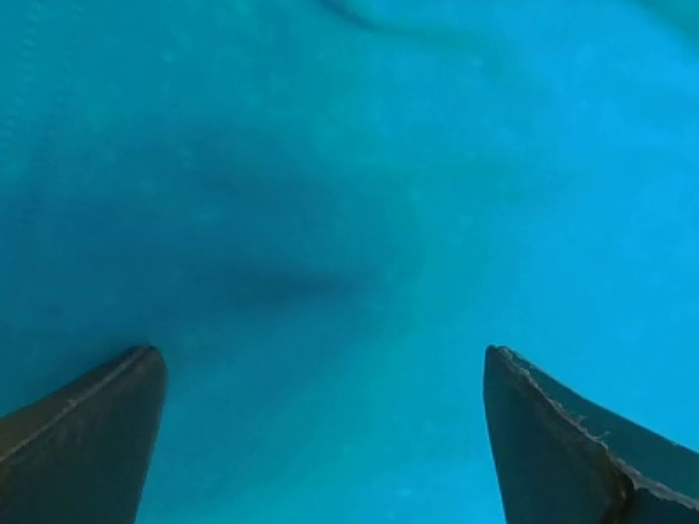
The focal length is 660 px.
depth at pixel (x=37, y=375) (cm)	14.2
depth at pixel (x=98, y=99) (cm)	13.0
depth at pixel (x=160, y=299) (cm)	14.9
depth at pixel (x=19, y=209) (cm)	13.0
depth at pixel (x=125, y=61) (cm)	13.0
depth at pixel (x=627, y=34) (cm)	18.3
